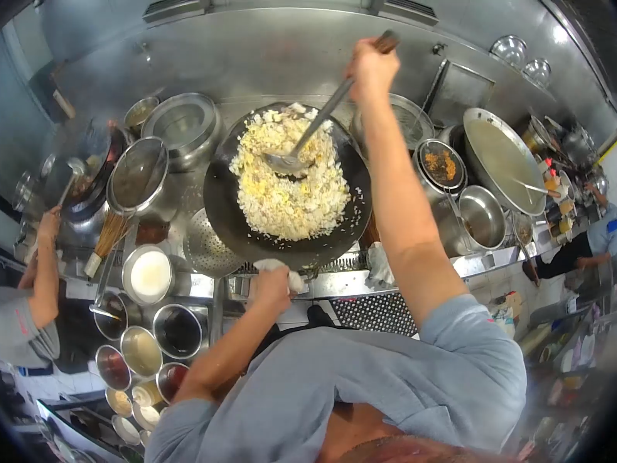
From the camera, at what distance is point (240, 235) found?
577 millimetres

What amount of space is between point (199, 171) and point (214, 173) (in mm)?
336

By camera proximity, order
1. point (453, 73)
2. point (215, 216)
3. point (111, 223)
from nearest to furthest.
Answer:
point (215, 216)
point (111, 223)
point (453, 73)

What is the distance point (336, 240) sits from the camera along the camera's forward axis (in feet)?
1.981

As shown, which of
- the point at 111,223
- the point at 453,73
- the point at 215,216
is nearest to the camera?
the point at 215,216

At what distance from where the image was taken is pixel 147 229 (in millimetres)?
701

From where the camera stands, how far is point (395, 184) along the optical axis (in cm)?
31.0

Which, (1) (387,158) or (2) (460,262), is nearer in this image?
(1) (387,158)

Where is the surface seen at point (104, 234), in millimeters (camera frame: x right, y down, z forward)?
(-739, 32, 624)

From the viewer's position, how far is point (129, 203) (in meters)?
0.544

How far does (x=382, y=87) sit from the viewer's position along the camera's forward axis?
28.1 centimetres

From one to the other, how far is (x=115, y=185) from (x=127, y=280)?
0.973ft

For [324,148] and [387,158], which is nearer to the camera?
[387,158]

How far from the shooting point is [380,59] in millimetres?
263

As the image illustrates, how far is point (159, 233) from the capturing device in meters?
0.709

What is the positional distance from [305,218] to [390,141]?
1.240ft

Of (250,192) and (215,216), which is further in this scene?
(250,192)

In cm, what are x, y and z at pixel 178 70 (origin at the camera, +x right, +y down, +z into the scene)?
(-55.8, -67.0, 72.4)

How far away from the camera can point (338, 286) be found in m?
0.703

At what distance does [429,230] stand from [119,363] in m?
0.921

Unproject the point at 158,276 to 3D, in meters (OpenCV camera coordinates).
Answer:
(-0.456, 0.148, 0.616)

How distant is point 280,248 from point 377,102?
0.426 meters

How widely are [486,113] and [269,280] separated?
1204 mm
